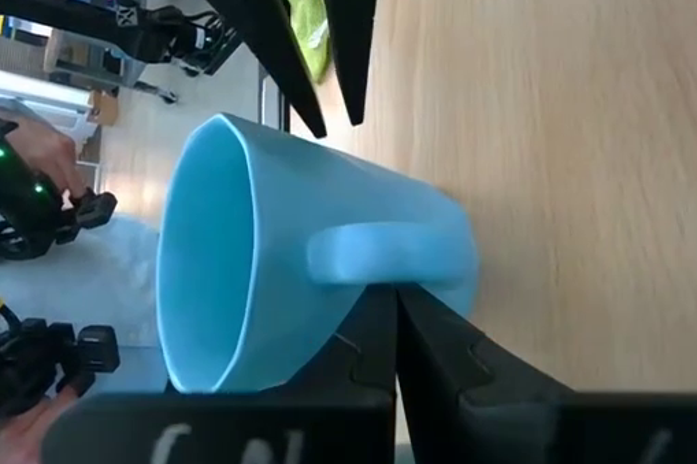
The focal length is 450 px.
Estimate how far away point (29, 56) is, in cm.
347.9
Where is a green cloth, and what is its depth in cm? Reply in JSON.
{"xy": [307, 25], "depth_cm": 53.6}
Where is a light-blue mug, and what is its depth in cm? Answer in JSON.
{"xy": [297, 223], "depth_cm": 11.2}
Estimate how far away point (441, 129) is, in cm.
18.8
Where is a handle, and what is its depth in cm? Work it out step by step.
Position in the image: (379, 251)
Edges: (390, 222), (390, 282)
Size in the image = 282 - 222 = 60 px
Real size: about 1.4 cm
Depth = focal length * real size / size in the image = 450 * 1.4 / 60 = 10.5 cm
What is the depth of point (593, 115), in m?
0.137
